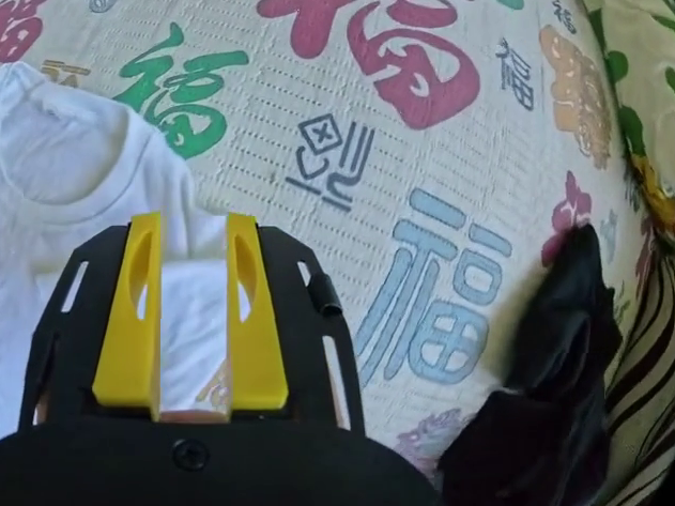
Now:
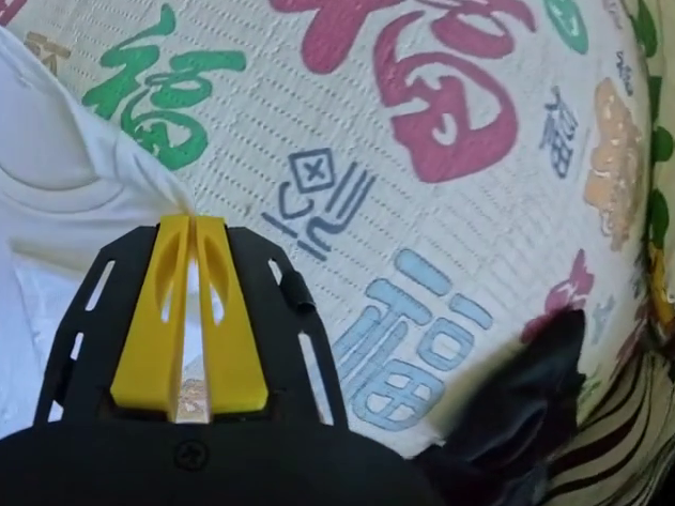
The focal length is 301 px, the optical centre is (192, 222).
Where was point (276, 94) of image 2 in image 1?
[278, 78]
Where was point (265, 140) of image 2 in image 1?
[276, 116]
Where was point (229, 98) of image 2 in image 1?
[239, 87]
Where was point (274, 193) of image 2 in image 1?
[292, 158]
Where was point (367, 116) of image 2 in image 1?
[354, 84]
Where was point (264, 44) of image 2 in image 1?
[260, 42]
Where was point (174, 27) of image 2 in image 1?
[183, 39]
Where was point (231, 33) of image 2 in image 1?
[231, 38]
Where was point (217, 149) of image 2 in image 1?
[236, 129]
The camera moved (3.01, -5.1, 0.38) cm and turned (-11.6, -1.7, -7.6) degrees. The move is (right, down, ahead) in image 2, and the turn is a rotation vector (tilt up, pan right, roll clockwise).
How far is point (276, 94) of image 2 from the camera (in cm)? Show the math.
In image 1: (278, 78)
Lens distortion: too large to triangulate
Estimated depth: about 15.9 cm
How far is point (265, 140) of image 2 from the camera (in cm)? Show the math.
In image 1: (276, 116)
Lens distortion: small
With the camera's turn undone = (276, 116) rotated by (11.6, 1.7, 7.6) degrees = (313, 54)
Disparity in y = 54 - 140 = -86 px
Pixels from centre = 54 - 222 = -168 px
Depth = (focal length * move down - pixels from centre * move ahead) / disparity = (301 * (-5.1) - (-168) * 0.38) / (-86) = (-1535.1 - (-63.84)) / (-86) = -1471.26 / (-86) = 17.1 cm
